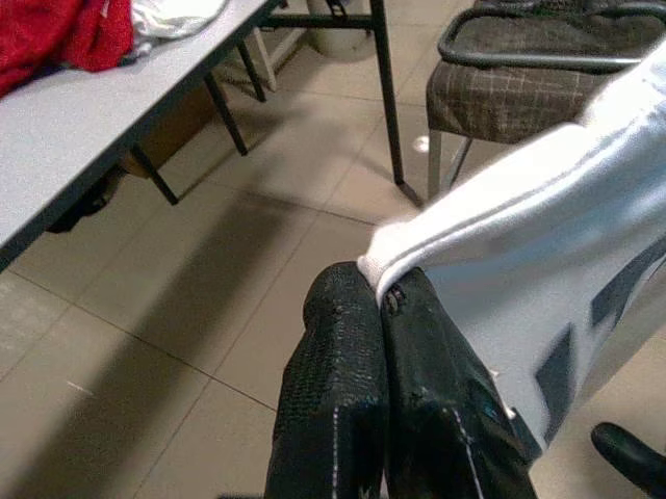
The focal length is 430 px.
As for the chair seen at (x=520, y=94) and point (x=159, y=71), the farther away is the chair seen at (x=520, y=94).
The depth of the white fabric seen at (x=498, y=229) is 84 mm.
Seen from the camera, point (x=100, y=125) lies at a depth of 396 mm.
